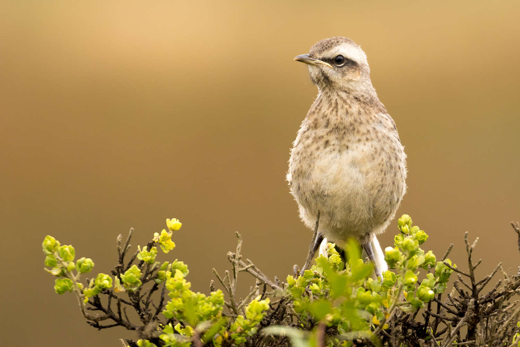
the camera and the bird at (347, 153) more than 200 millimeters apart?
yes
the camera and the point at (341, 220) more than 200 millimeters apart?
yes
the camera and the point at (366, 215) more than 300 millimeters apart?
yes
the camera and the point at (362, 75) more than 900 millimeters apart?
no
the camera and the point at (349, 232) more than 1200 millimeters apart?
no
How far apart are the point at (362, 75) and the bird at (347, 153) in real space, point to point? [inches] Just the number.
2.5
